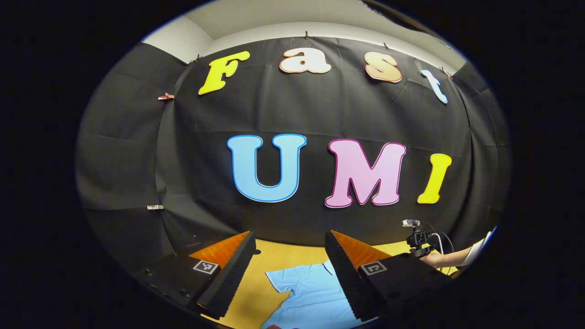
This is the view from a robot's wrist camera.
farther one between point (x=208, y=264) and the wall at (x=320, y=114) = wall at (x=320, y=114)
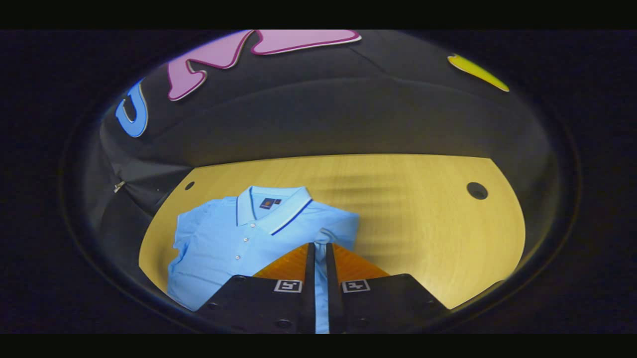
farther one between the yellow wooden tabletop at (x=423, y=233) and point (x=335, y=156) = point (x=335, y=156)
